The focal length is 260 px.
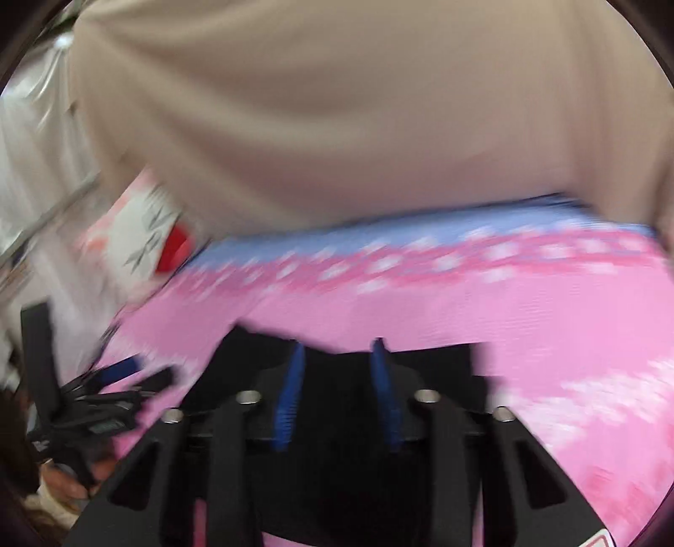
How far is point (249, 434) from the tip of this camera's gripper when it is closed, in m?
0.071

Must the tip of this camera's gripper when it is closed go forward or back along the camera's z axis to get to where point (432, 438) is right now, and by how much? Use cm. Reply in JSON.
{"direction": "back", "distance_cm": 7.1}

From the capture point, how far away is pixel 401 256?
40.8 cm

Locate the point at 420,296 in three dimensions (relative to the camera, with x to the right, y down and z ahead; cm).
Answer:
(10.5, 1.8, 32.3)

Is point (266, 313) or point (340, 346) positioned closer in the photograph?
point (340, 346)

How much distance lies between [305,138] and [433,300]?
308mm

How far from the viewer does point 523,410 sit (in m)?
0.163

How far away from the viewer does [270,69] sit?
0.287 m

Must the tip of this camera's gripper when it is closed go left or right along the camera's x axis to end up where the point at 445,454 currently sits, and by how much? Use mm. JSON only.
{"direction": "right", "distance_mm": 26}

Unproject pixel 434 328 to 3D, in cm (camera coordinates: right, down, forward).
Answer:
(10.8, 5.1, 27.6)

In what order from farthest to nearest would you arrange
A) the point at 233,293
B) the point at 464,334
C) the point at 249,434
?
the point at 233,293 > the point at 464,334 > the point at 249,434

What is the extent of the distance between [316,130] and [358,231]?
22.1 centimetres

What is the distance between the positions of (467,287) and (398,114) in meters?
0.256

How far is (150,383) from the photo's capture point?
152 millimetres

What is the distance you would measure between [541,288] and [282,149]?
440 mm

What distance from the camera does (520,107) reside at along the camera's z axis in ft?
0.791

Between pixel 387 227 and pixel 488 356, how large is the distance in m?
0.328

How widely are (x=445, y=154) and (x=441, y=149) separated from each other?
0.034ft

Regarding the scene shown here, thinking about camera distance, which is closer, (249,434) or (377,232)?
(249,434)

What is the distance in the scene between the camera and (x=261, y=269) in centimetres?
51.9

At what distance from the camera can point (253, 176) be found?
47.8 cm

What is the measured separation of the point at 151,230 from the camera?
2.017 ft

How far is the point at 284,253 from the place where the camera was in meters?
0.545

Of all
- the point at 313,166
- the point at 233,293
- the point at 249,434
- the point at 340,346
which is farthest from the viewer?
the point at 233,293

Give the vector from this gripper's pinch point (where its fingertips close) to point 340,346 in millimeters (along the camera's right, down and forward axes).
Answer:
(2, 37, 170)

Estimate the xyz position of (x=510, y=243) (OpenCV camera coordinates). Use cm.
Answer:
(26.4, -6.0, 33.5)

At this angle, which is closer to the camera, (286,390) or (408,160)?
(286,390)
